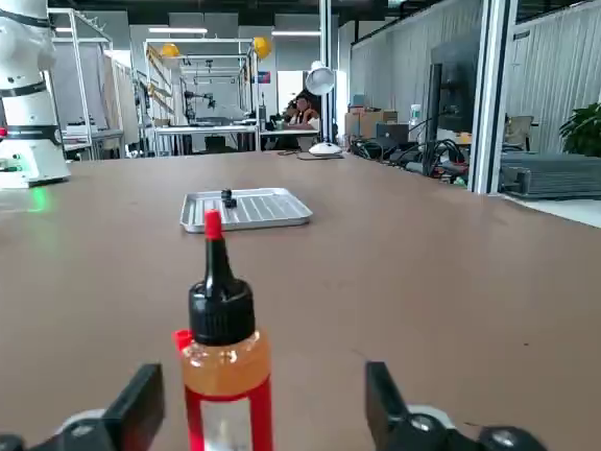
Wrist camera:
### Estimate depth: pixel [38, 127]. Answer in cm.
101.3 cm

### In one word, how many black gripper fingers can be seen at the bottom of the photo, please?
Two

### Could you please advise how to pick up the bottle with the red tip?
Grip it gently around the body and keep it upright, avoiding the narrow nozzle.

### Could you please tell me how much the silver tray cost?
Sorry, I can't tell from the photo.

### Say whether the oil bottle @ [224, 377] is located less than 30 cm from the camera that shot this.
yes

